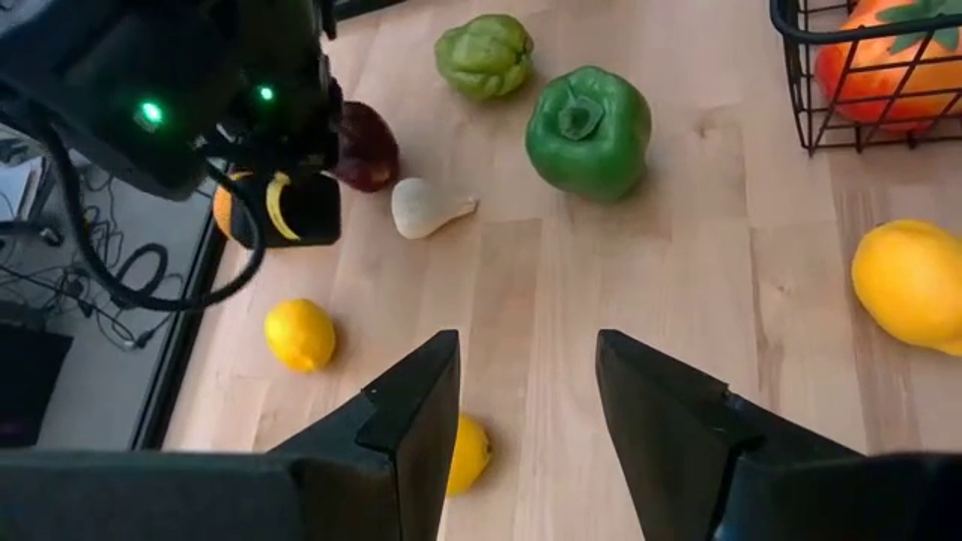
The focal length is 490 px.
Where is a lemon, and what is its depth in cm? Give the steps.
Location: (907, 265)
Opposite edges: (907, 220), (907, 341)
Size in the image = 341 - 220 = 121 px
Physical size ≈ 6.1 cm
Distance = focal length * physical size / size in the image = 490 * 6.1 / 121 = 24.7 cm
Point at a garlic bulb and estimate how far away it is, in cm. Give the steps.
Location: (429, 203)
Opposite edges: (423, 236), (438, 186)
Size in the image = sqrt((438 - 423)^2 + (236 - 186)^2) = 52 px
Physical size ≈ 4.2 cm
Distance = focal length * physical size / size in the image = 490 * 4.2 / 52 = 39.6 cm
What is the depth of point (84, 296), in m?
2.188
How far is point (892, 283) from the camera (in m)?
0.234
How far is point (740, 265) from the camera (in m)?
0.305
